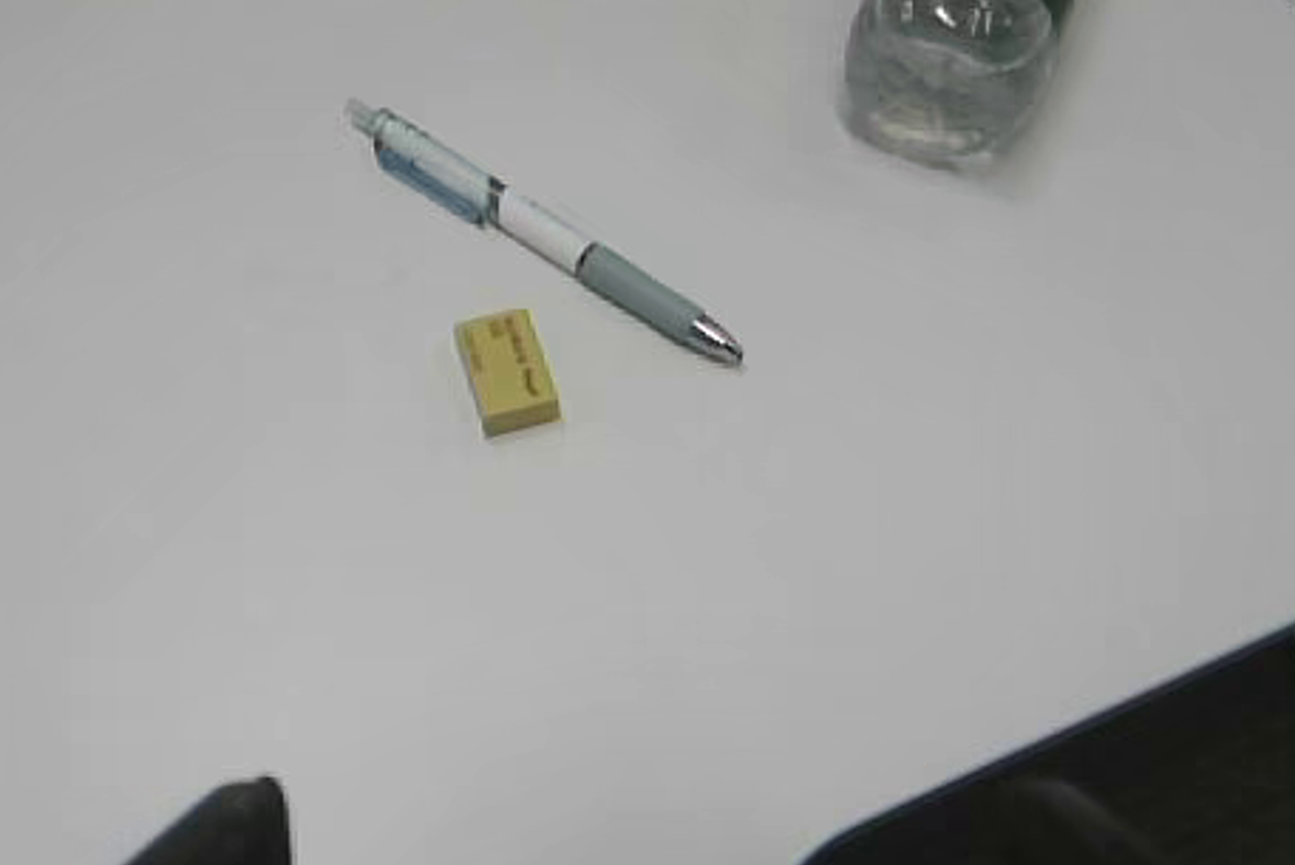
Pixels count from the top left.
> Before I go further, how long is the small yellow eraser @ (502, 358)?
0.03 metres
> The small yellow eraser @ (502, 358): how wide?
0.02 metres
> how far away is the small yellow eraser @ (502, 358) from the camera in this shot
0.38 metres
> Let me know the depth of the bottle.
0.40 metres
